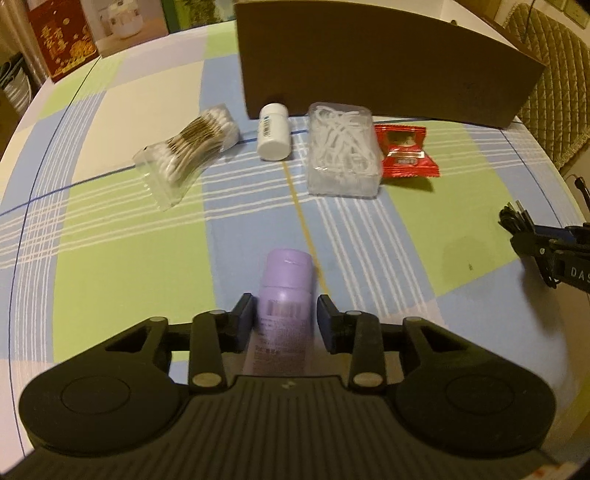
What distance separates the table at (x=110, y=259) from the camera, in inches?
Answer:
7.2
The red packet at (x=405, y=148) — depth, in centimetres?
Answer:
19.9
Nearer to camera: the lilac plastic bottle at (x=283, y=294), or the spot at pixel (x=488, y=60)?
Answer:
lilac plastic bottle at (x=283, y=294)
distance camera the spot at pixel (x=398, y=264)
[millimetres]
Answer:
184
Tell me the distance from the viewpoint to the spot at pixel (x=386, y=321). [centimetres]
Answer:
16.5
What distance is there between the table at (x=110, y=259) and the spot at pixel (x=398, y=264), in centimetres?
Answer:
21.7
